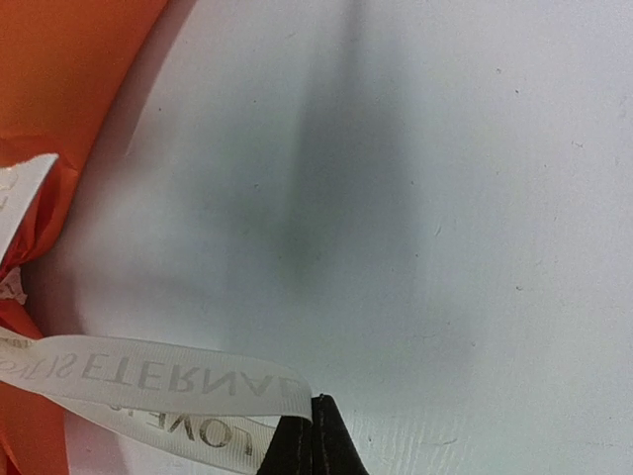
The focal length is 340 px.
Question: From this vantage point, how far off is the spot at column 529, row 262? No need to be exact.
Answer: It's about 127 mm away.

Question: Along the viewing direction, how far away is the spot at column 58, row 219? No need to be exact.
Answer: Maybe 142 mm.

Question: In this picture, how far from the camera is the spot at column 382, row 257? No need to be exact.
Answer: Estimated at 133 mm.

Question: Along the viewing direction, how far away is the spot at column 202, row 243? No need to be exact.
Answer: The spot at column 202, row 243 sits about 141 mm away.

